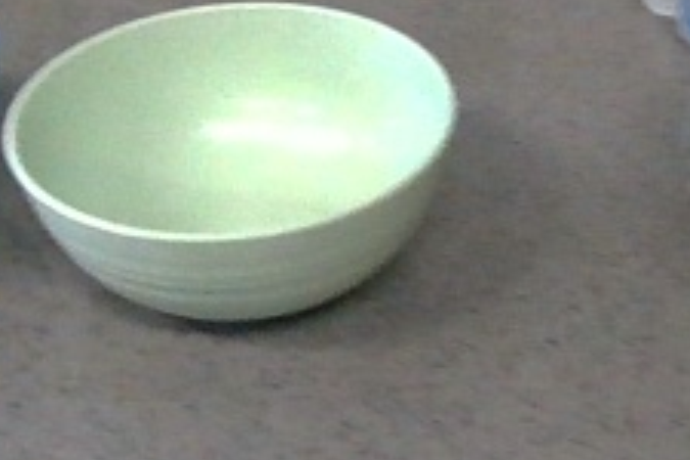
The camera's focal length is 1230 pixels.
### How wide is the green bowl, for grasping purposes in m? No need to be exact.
Roughly 0.12 m

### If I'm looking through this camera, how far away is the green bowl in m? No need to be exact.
Roughly 0.43 m

